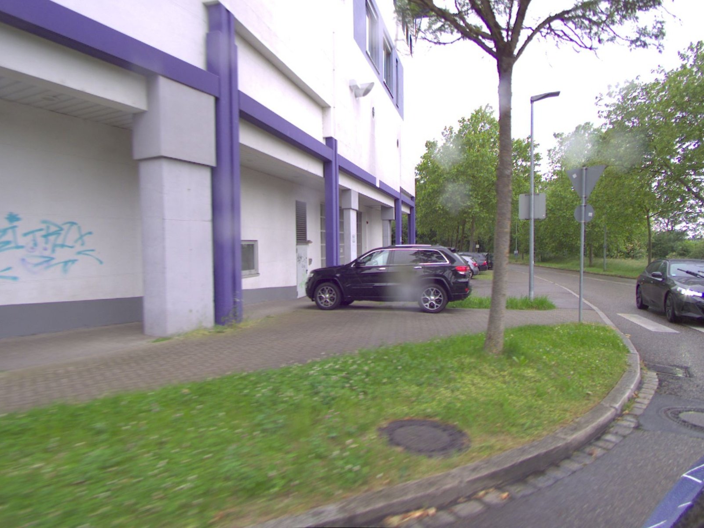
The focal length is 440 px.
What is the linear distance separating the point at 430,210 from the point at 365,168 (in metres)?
22.2

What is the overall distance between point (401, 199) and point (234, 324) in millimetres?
21447

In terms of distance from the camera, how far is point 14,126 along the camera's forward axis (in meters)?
7.29

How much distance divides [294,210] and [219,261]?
8.98m

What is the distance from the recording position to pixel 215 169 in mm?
8574

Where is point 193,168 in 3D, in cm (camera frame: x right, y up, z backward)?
(-295, 171, -809)

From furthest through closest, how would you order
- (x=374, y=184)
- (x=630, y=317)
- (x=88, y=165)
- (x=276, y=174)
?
1. (x=374, y=184)
2. (x=276, y=174)
3. (x=630, y=317)
4. (x=88, y=165)

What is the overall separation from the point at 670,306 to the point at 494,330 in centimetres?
615

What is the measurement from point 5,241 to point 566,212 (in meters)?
48.3

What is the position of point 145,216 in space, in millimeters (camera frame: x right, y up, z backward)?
(-3648, 811, -7664)

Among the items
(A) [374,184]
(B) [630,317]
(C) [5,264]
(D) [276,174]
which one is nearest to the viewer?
(C) [5,264]

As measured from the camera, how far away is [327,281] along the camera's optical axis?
40.0ft

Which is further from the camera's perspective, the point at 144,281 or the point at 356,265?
the point at 356,265

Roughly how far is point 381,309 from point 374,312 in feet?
3.05

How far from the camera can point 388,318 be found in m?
9.79

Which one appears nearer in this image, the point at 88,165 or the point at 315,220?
the point at 88,165

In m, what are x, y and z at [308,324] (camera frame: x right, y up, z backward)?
(-0.89, -1.19, -8.86)

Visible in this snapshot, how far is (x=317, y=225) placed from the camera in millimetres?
19944

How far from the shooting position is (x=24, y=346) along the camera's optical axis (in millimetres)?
6448

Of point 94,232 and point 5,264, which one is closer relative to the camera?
point 5,264

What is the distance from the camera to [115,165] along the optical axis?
8.88 meters

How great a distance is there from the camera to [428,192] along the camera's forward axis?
3766 cm

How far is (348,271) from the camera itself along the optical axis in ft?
39.5
